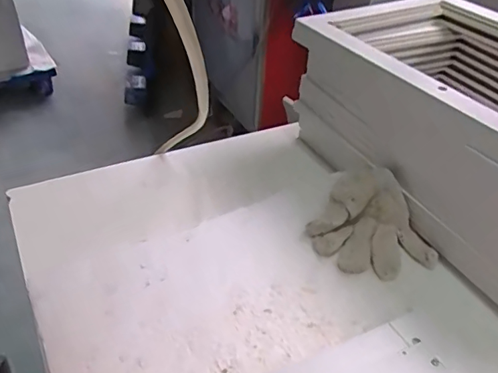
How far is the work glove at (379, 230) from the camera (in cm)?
49.5
